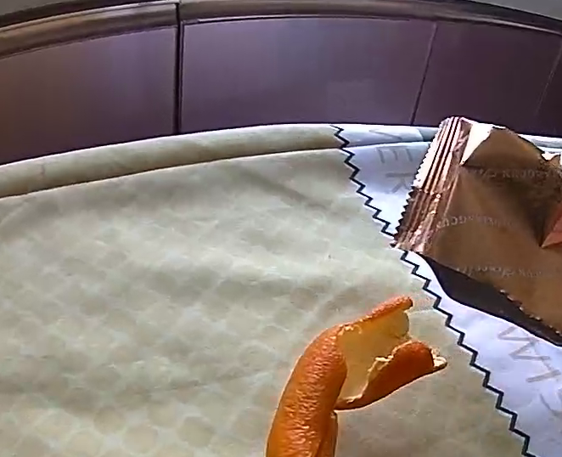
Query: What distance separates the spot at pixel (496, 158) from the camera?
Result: The depth at the spot at pixel (496, 158) is 17.4 centimeters.
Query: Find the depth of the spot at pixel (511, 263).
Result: From where the picture was taken, the spot at pixel (511, 263) is about 16.1 centimeters away.
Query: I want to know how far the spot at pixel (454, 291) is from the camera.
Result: The spot at pixel (454, 291) sits 17.0 centimeters from the camera.
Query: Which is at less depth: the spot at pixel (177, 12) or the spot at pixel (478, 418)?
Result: The nearer to the camera, of the spot at pixel (177, 12) and the spot at pixel (478, 418), is the spot at pixel (478, 418).
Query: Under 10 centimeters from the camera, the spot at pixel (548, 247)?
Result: No
